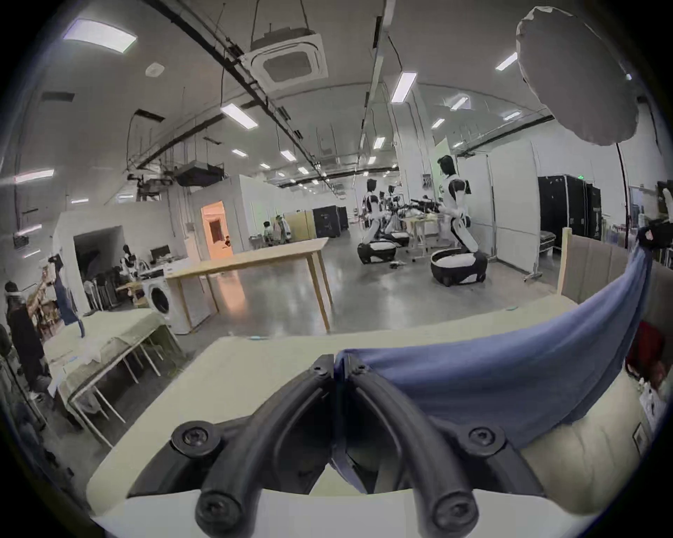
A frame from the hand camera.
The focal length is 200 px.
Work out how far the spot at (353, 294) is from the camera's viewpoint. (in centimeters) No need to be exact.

252 centimeters.

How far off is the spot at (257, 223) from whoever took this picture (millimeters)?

6924 millimeters.

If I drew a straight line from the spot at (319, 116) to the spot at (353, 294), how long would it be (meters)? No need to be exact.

6.97 meters.

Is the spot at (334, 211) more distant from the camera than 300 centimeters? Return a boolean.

True

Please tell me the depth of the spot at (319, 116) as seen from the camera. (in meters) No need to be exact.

5.95 meters.

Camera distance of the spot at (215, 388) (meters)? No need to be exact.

0.57 meters.

